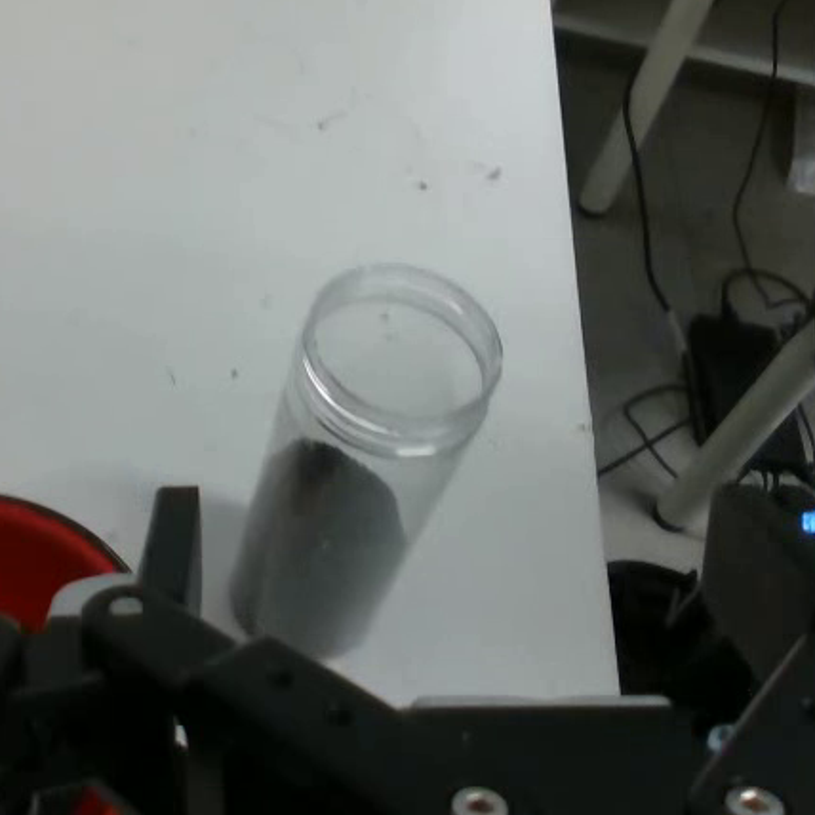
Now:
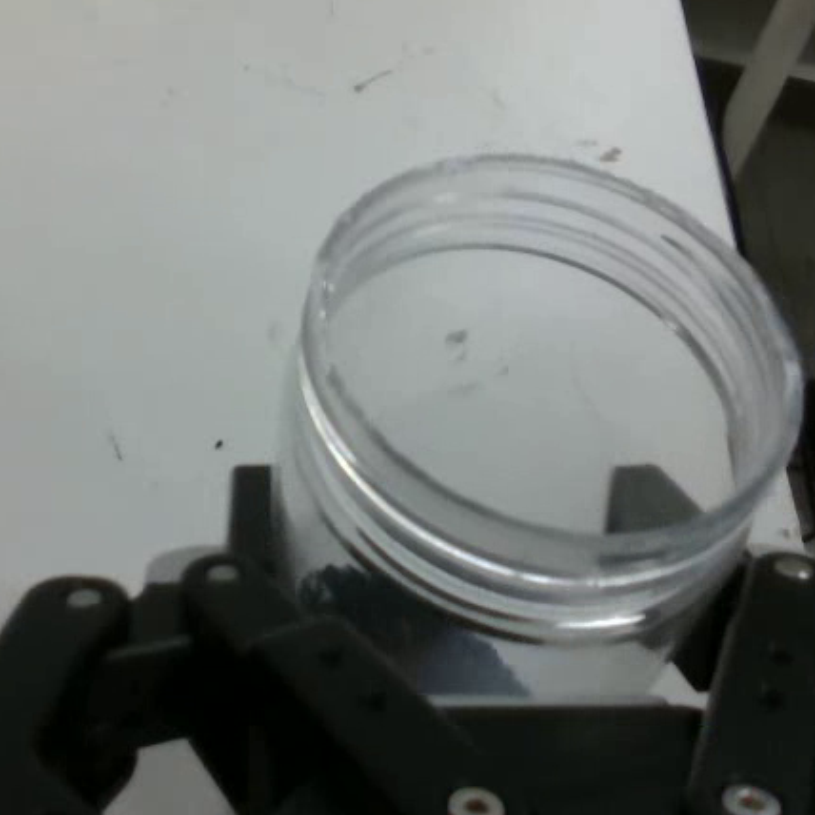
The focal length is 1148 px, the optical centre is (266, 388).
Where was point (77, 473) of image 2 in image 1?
[147, 393]
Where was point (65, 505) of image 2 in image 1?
[142, 412]
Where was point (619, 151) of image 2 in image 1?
[500, 171]
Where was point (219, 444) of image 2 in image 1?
[235, 373]
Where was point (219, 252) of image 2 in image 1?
[229, 248]
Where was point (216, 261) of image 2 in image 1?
[227, 254]
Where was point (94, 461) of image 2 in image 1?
[157, 386]
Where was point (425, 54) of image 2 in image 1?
[368, 98]
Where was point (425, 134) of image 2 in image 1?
[367, 160]
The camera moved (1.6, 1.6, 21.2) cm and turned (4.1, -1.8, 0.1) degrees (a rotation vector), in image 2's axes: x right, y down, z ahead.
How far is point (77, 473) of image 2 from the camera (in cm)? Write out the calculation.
Same point in image 1: (147, 393)
Lens distortion: small
Corrected for the turn = (147, 393) rotated by (-4.1, 1.8, -0.1) degrees = (183, 475)
Parallax in x = 183 - 77 = 106 px
Pixels from centre = 183 - 266 = -83 px
Depth = (focal length · move right - pixels from centre · move ahead) / parallax = (1148 · 1.6 - (-83) · 21.2) / 106 = (1836.8 - (-1759.6)) / 106 = 3596.4 / 106 = 33.9 cm
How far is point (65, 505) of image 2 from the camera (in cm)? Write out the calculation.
Same point in image 1: (142, 412)
Lens distortion: small
Corrected for the turn = (142, 412) rotated by (-4.1, 1.8, -0.1) degrees = (178, 494)
Parallax in x = 178 - 65 = 113 px
Pixels from centre = 178 - 266 = -88 px
Depth = (focal length · move right - pixels from centre · move ahead) / parallax = (1148 · 1.6 - (-88) · 21.2) / 113 = (1836.8 - (-1865.6)) / 113 = 3702.4 / 113 = 32.8 cm
